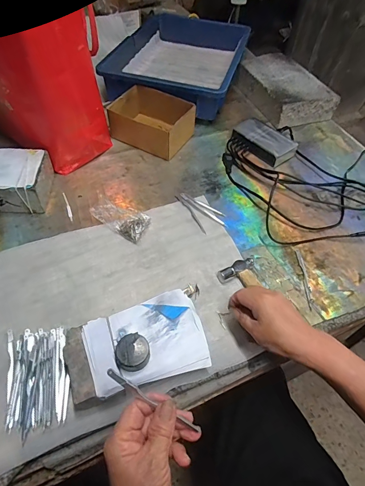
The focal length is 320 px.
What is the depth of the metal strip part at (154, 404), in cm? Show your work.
Edge pixels: (107, 372), (200, 432)
Actual size ≈ 10.5 cm
Size in the image = √((200 - 107)² + (432 - 372)²) = 111 px
Depth = focal length · actual size / size in the image = 320 · 10.5 / 111 = 30.3 cm
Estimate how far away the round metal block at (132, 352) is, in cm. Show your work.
Edge pixels: (132, 333), (132, 372)
Actual size ≈ 4.5 cm
Size in the image = 372 - 333 = 39 px
Depth = focal length · actual size / size in the image = 320 · 4.5 / 39 = 36.9 cm
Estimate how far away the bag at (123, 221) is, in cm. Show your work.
Edge pixels: (91, 207), (140, 239)
Actual size ≈ 10.0 cm
Size in the image = √((140 - 91)² + (239 - 207)²) = 59 px
Depth = focal length · actual size / size in the image = 320 · 10.0 / 59 = 54.2 cm
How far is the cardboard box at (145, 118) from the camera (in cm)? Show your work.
Edge pixels: (108, 104), (190, 138)
Actual size ≈ 19.0 cm
Size in the image = √((190 - 108)² + (138 - 104)²) = 89 px
Depth = focal length · actual size / size in the image = 320 · 19.0 / 89 = 68.3 cm
